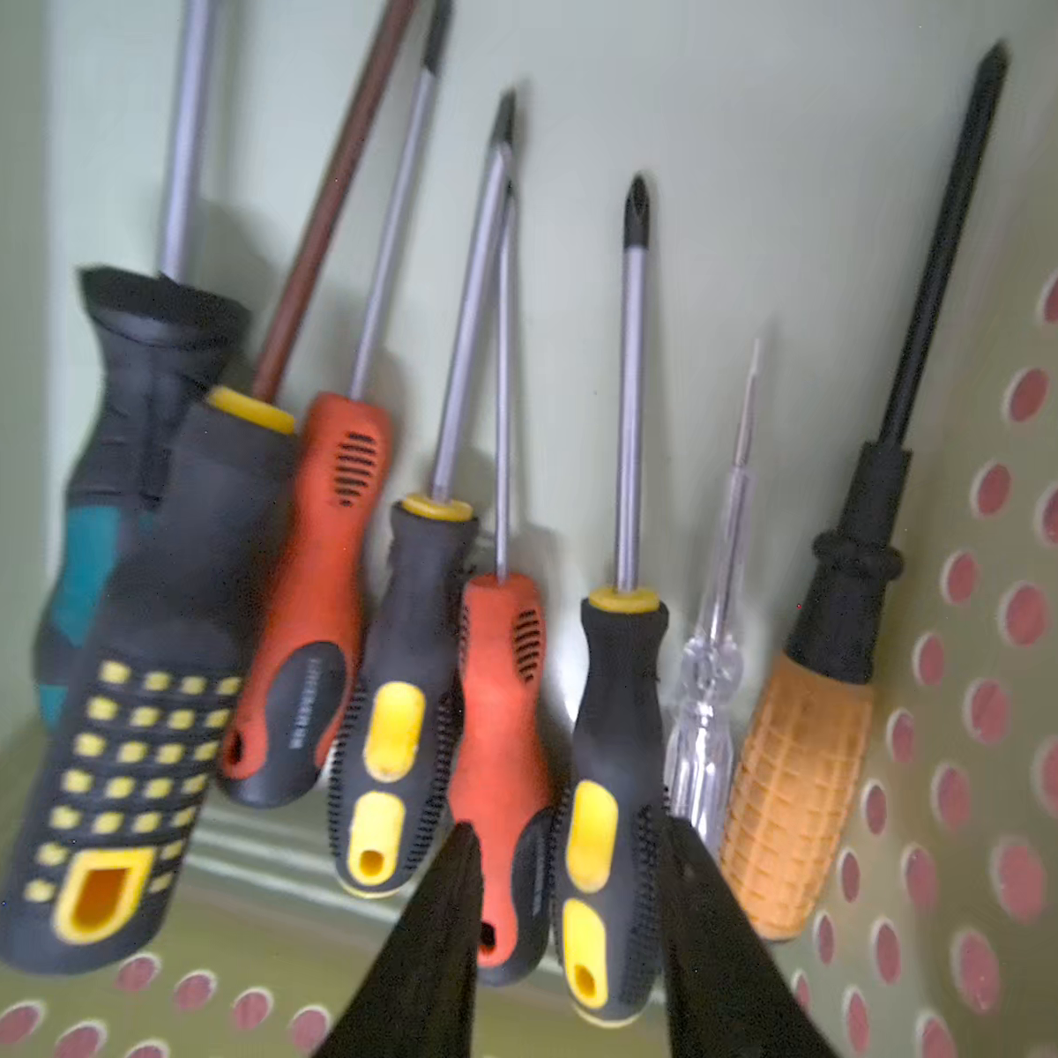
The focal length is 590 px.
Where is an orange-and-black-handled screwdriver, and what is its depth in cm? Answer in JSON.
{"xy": [501, 780], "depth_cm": 12.3}
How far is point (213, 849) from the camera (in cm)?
15.6
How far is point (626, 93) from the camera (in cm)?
11.0
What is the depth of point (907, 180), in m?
0.109
